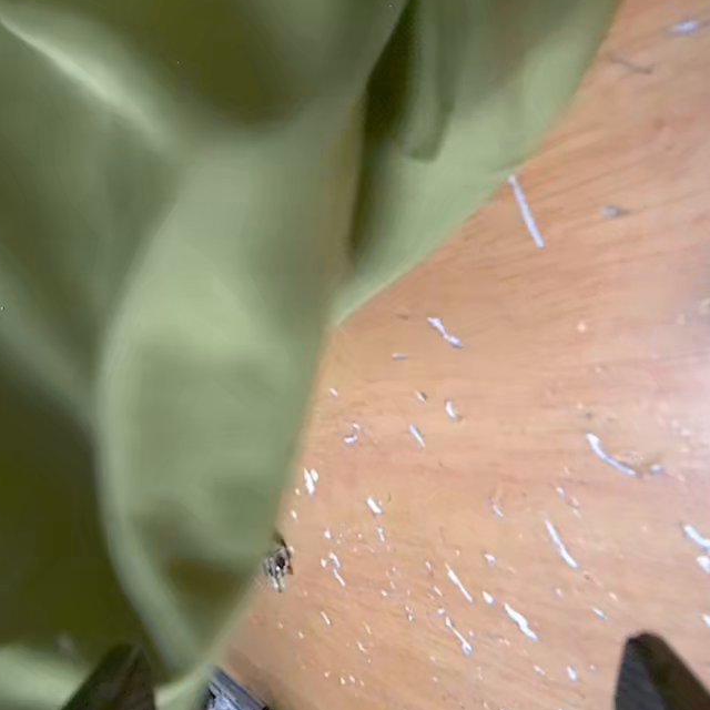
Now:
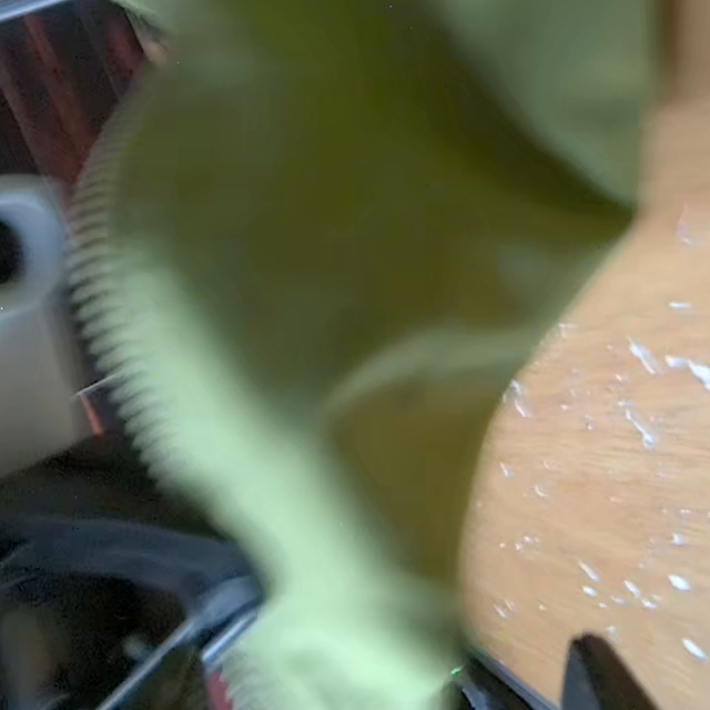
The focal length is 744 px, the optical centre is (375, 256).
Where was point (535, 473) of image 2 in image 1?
[356, 631]
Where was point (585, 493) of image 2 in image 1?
[406, 664]
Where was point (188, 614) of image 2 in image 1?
moved
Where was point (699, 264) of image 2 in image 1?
[509, 536]
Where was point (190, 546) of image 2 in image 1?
moved
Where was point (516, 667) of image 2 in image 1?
out of view
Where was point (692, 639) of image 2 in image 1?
out of view
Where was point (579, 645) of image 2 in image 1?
on the gripper
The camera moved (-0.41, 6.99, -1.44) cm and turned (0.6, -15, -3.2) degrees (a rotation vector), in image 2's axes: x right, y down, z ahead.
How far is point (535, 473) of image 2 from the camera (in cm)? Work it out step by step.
Match in image 1: (356, 631)
Lens distortion: small, but non-square pixels can throw off triangulation
Estimated depth ≈ 33.5 cm
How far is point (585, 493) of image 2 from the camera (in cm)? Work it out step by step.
Match in image 1: (406, 664)
Lens distortion: small, but non-square pixels can throw off triangulation
Estimated depth ≈ 29.8 cm
